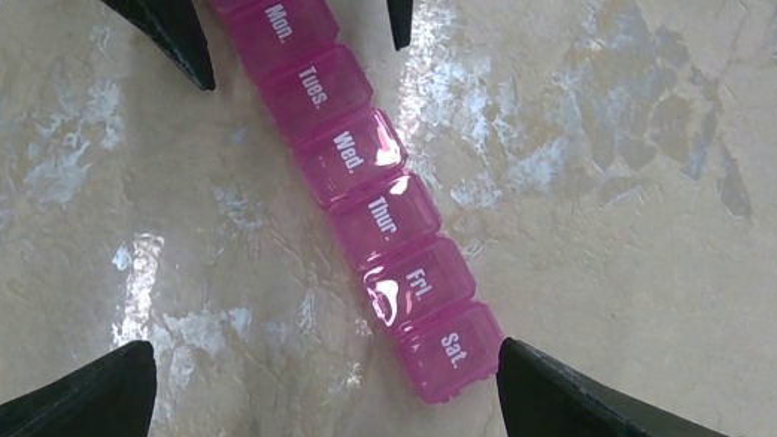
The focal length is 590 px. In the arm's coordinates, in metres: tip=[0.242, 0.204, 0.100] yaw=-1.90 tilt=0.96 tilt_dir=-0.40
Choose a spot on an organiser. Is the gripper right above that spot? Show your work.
Organiser: pixel (281, 24)
Where the gripper would land: (306, 345)
Offset right in the image ≈ -0.012 m
Offset up in the image ≈ 0.124 m
Image right, in the arm's axes = (cos(yaw), sin(yaw)) = (cos(-1.90), sin(-1.90)) = (-0.323, -0.946)
Image up, in the arm's axes = (-sin(yaw), cos(yaw)) = (0.946, -0.323)
Move = offset right × image right + offset up × image up = -0.012 × (-0.323, -0.946) + 0.124 × (0.946, -0.323) = (0.121, -0.029) m
Goal = tip + move = (0.242, 0.204) + (0.121, -0.029) = (0.363, 0.175) m
Length of the move = √(0.121² + (-0.029)²) = 0.124 m
Lined up (within 0.02 m)? 0.124 ≥ 0.02, so no
